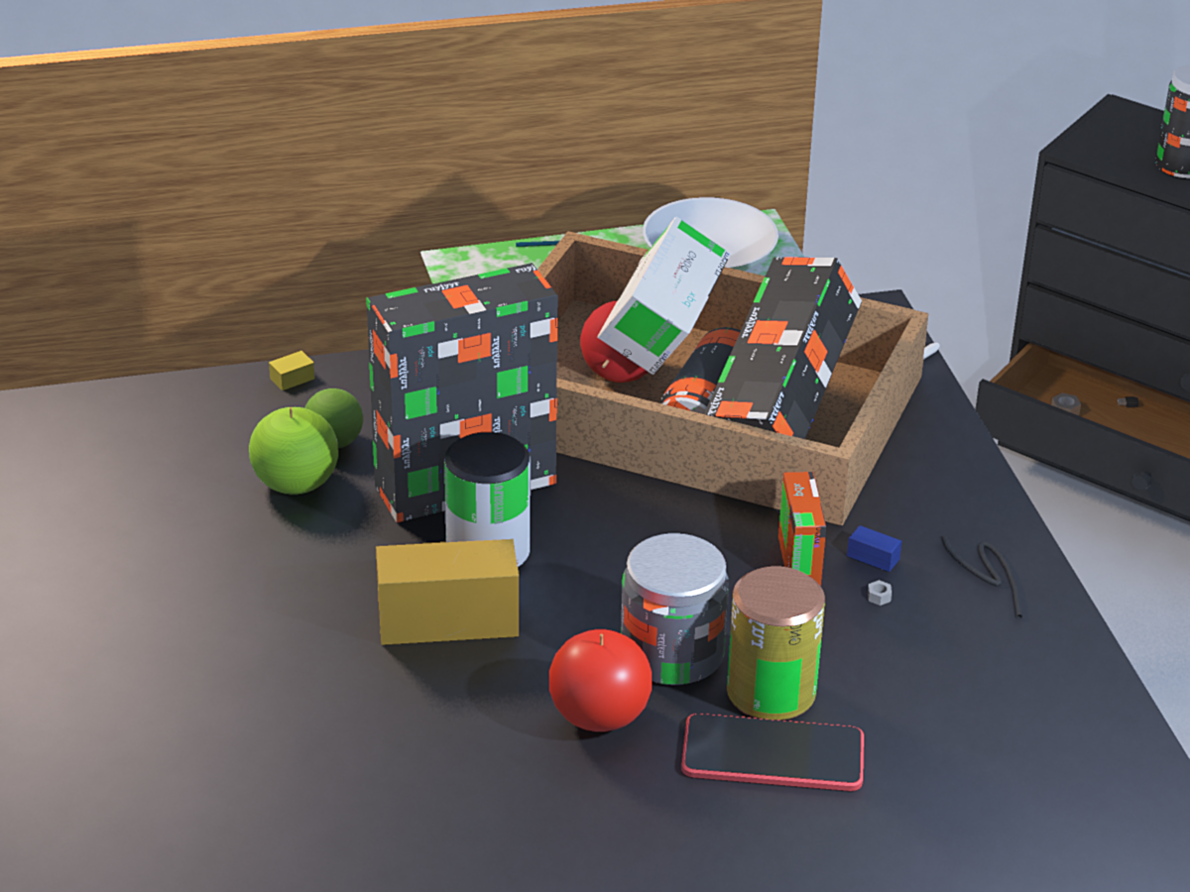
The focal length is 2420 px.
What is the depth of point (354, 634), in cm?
207.0
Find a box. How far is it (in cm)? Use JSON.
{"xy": [802, 524], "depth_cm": 208.4}
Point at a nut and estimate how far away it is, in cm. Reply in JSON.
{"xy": [879, 593], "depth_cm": 211.1}
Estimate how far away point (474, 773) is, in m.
1.937
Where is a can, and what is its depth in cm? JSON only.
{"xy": [774, 642], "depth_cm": 193.7}
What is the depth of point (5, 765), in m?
1.935
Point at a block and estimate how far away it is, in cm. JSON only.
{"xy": [447, 591], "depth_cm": 203.3}
